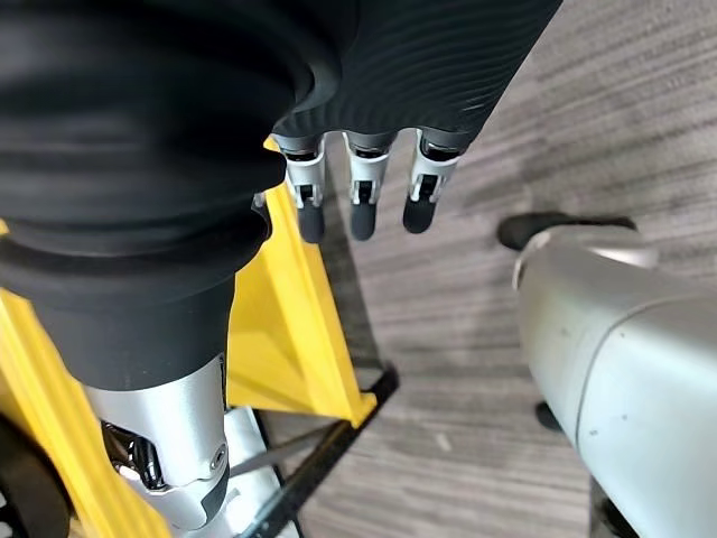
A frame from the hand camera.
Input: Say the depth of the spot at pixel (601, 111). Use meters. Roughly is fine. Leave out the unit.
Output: 0.47
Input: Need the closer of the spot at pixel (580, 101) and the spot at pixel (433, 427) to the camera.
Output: spot at pixel (580, 101)
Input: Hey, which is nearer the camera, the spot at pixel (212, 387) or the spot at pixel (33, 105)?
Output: spot at pixel (33, 105)
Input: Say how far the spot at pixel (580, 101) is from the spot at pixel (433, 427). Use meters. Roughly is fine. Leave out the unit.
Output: 0.62
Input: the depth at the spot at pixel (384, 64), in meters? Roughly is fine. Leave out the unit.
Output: 0.08
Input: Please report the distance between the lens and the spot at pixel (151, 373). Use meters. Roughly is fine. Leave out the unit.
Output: 0.07
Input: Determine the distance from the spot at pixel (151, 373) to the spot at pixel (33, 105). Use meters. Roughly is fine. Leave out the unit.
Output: 0.05
